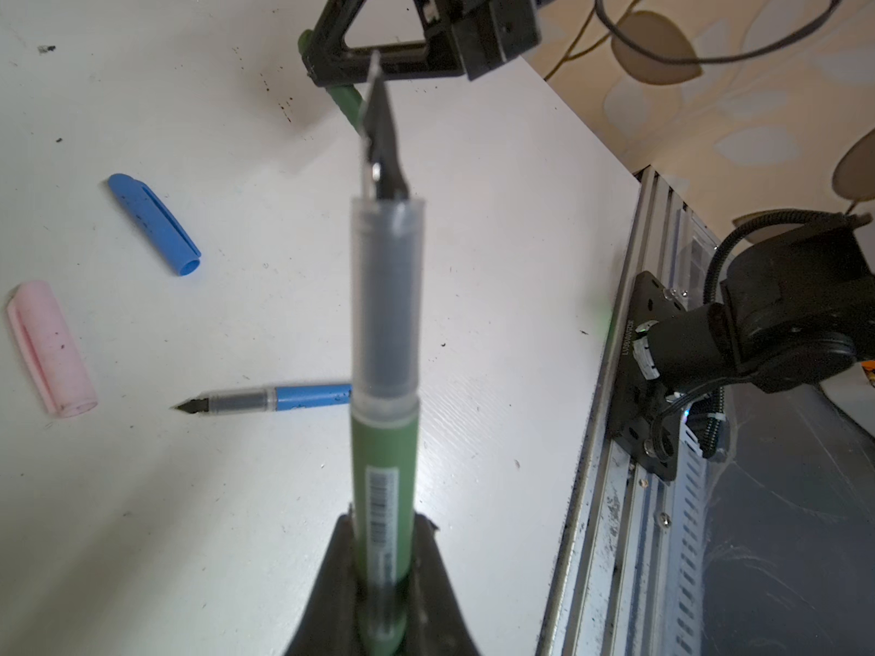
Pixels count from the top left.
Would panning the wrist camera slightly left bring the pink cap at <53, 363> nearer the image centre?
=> yes
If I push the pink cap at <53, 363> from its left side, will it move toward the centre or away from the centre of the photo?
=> toward the centre
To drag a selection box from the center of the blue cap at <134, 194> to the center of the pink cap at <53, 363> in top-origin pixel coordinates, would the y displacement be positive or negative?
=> positive
